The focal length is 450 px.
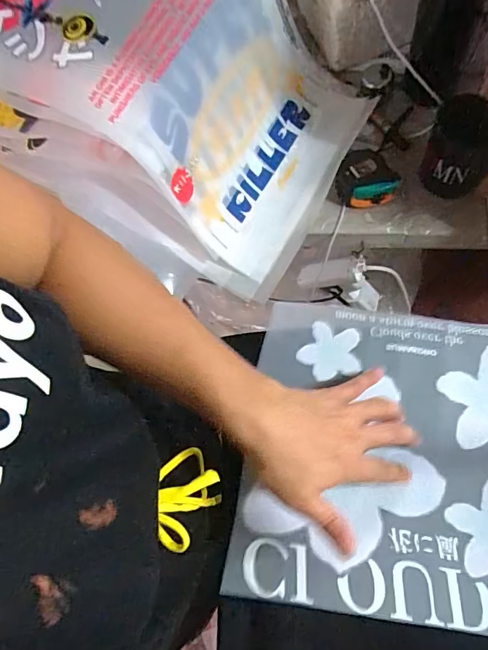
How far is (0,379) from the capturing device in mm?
210

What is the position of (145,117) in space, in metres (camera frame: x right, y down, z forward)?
(-0.092, -0.203, 0.516)

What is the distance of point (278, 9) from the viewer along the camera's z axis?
674mm

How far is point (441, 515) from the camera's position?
1.224 ft

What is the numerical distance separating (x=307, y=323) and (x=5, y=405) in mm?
313

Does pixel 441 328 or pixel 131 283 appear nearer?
pixel 131 283

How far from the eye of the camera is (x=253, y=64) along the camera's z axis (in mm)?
657

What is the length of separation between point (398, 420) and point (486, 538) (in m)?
0.133

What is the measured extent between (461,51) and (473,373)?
0.519m

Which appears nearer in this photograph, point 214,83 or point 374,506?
point 374,506

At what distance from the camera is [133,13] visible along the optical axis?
20.99 inches

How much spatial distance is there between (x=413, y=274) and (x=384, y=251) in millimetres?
112

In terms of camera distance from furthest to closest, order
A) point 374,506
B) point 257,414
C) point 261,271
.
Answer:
1. point 261,271
2. point 374,506
3. point 257,414

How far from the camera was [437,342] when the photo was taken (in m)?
0.435

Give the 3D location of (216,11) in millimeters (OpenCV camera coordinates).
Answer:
(-21, -340, 571)

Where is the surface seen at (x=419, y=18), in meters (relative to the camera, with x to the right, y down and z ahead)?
(0.257, -0.423, 0.679)

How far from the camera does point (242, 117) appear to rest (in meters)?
0.631

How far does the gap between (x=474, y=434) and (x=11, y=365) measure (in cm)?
38.3

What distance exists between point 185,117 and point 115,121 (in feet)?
0.278

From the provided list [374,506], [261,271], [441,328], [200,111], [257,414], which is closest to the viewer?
[257,414]

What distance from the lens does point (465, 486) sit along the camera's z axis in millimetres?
382

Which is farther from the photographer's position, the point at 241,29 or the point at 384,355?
the point at 241,29

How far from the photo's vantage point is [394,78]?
0.696 meters
